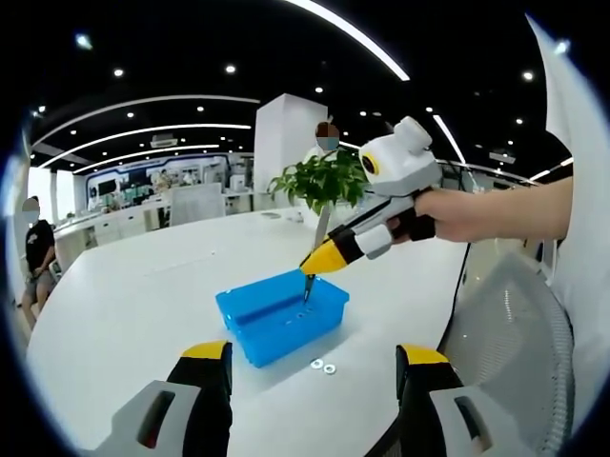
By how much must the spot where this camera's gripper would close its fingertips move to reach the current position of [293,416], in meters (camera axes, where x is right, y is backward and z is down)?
(-0.028, -0.038, 0.116)

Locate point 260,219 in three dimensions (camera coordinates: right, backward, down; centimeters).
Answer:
(-29.5, -102.7, -15.4)

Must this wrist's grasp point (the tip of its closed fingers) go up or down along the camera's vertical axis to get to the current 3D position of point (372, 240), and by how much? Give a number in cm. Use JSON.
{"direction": "up", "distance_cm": 6.6}

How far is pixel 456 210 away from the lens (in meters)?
0.166

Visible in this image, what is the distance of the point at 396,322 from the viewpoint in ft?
1.006

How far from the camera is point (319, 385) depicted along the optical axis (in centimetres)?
19.6

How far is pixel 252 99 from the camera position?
2843 millimetres

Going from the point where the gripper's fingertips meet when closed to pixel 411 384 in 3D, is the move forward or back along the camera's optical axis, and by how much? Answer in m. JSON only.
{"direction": "back", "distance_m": 0.049}

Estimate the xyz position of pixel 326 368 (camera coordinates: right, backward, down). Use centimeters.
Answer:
(1.2, -22.0, 15.1)

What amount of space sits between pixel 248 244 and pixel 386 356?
1.812 ft

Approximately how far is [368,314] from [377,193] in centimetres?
20.5

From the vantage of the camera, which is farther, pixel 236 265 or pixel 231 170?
pixel 231 170

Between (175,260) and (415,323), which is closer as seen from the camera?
(415,323)

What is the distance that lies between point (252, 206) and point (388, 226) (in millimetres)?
4021

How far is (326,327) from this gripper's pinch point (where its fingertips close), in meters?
0.176

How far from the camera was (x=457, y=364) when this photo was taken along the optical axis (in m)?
0.197

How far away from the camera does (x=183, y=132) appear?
359.7 cm

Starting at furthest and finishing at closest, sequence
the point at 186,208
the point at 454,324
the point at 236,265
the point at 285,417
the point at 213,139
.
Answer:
the point at 213,139 → the point at 186,208 → the point at 236,265 → the point at 454,324 → the point at 285,417

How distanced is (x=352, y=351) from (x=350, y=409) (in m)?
0.093

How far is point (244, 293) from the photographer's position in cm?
29.8

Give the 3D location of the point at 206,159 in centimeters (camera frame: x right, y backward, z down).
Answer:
(-281.8, -422.5, -228.3)

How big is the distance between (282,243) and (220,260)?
8.88 inches

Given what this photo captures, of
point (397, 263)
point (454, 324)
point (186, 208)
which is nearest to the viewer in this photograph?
point (454, 324)

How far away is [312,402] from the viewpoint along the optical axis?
17.3 cm

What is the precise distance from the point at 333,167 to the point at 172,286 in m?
0.673

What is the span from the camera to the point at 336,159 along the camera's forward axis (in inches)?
29.11

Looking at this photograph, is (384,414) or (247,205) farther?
(247,205)
